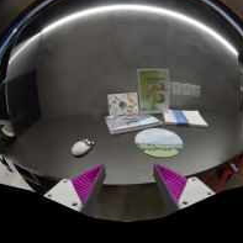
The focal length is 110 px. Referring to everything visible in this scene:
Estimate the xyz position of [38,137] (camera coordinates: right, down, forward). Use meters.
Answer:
(-0.531, 0.097, 0.529)

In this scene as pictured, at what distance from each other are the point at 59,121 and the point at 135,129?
0.584m

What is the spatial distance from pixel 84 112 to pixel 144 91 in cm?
49.2

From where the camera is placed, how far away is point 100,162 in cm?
36.0

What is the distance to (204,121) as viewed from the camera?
1.846 feet

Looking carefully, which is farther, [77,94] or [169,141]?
[77,94]

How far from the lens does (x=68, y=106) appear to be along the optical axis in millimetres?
815

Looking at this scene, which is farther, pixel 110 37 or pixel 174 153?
pixel 110 37

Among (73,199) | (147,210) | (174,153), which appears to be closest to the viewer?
(73,199)

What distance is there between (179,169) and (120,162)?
20.6 cm

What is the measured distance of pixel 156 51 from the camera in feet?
2.089

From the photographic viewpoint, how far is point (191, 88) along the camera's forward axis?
0.725m

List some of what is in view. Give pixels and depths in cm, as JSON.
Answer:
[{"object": "small white mouse", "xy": [83, 147], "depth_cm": 40.1}, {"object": "open booklet", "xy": [129, 115], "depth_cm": 73.3}, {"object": "flat book", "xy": [184, 117], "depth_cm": 62.8}, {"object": "standing card", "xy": [153, 88], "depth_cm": 67.7}, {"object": "dark table", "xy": [63, 132], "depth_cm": 58.1}]

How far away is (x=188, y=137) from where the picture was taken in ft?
1.506

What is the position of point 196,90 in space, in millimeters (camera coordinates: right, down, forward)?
(637, -270, 728)

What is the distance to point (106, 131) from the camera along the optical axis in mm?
573

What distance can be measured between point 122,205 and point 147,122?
3.038ft

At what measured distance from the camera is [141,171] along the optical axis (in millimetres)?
308
